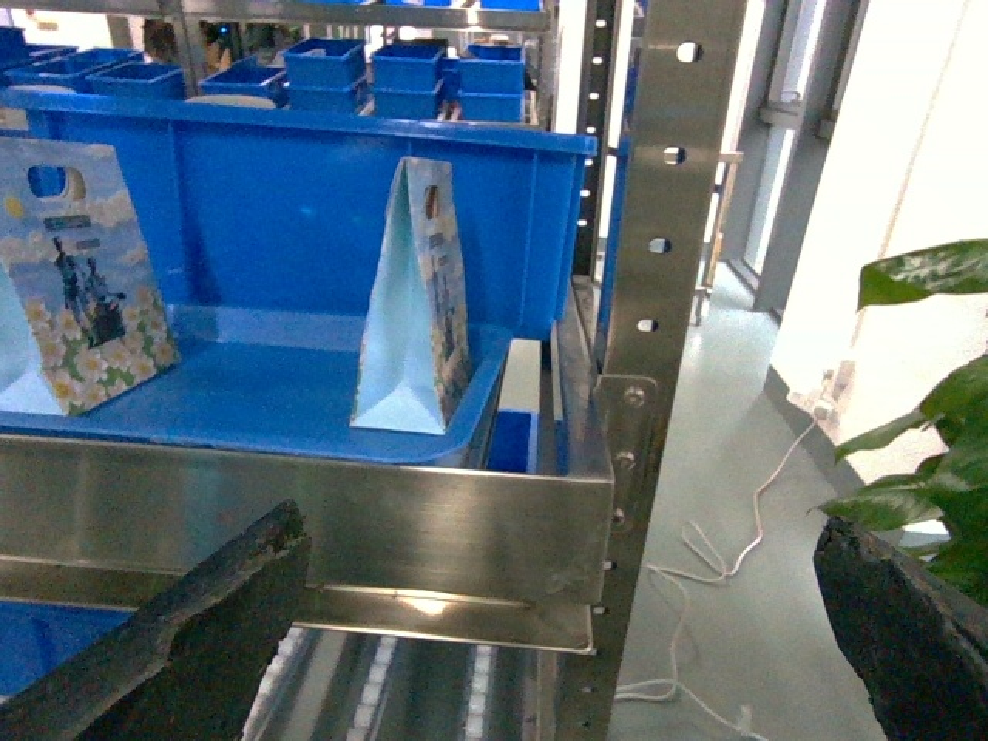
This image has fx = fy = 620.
What's the distance between the gripper's fingertips and the flower gift bag at (x=417, y=371)? (in centimeters) Answer in JSON.
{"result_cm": 25.8}

